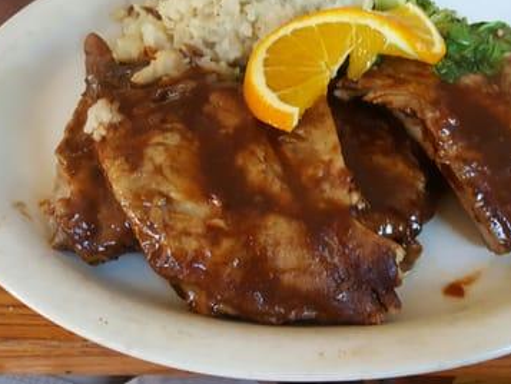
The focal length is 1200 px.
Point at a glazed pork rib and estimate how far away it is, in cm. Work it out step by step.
Pixel: (245, 207)
Edges: (99, 95), (388, 313)
Size in the image = √((388 - 99)² + (313 - 95)²) = 362 px
Real size ≈ 13.6 cm
Depth = focal length · real size / size in the image = 1200 · 13.6 / 362 = 45.1 cm
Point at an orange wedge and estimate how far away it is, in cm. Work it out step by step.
Pixel: (325, 53)
Edges: (245, 89), (428, 19)
Size in the image = √((428 - 245)² + (89 - 19)²) = 196 px
Real size ≈ 8.1 cm
Depth = focal length · real size / size in the image = 1200 · 8.1 / 196 = 49.6 cm
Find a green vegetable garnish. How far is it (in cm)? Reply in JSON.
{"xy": [453, 29], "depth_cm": 53.0}
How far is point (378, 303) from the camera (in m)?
0.451
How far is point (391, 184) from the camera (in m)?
0.482
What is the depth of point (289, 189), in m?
0.457
